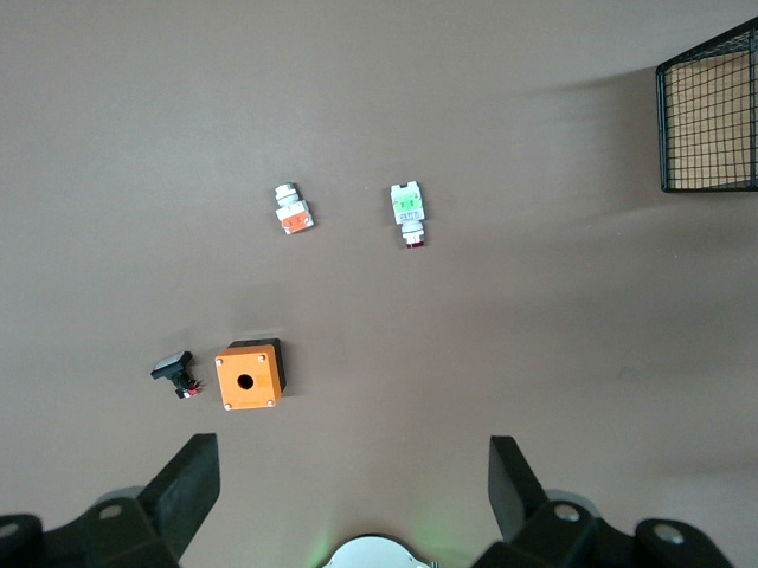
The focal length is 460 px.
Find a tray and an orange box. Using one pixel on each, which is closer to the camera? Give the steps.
Tray: pixel (710, 113), depth ≈ 52.6 cm
Orange box: pixel (246, 374), depth ≈ 61.5 cm
Comparison: 52.6 < 61.5
Closer: tray
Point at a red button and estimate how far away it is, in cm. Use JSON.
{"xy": [409, 212], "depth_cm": 58.9}
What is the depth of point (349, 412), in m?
0.68
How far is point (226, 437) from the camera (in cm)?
70.0
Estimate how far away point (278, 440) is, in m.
0.70
